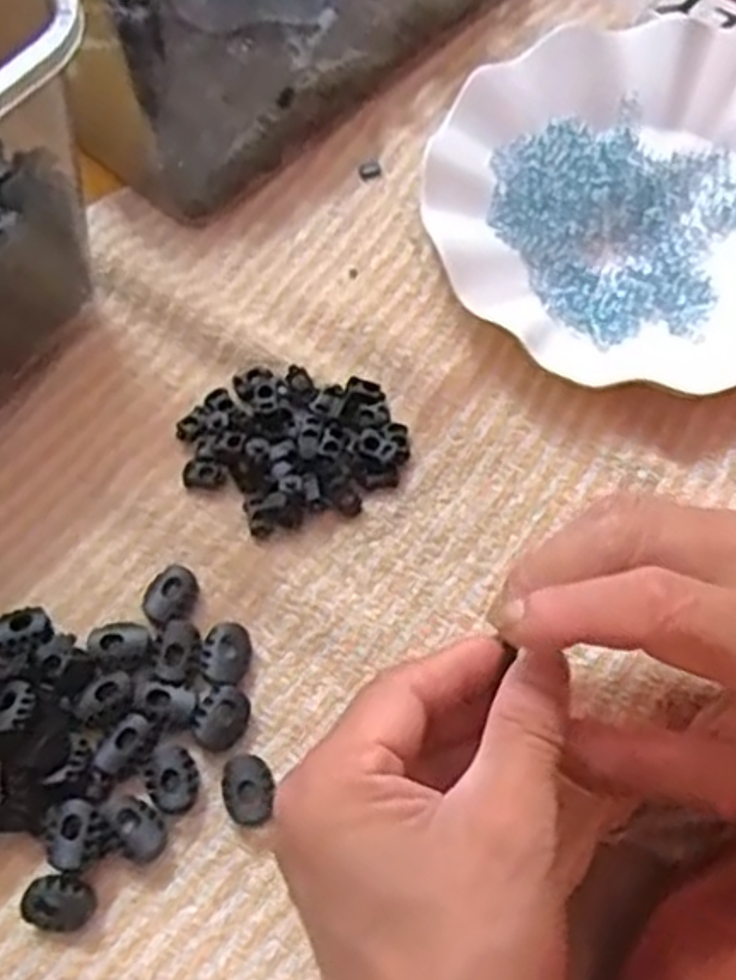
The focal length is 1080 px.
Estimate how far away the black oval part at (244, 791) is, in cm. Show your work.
Opposite edges: (247, 753), (247, 829)
Actual size ≈ 2.5 cm
Size in the image = 829 - 753 = 76 px
Distance = focal length × actual size / size in the image = 1080 × 2.5 / 76 = 35.5 cm
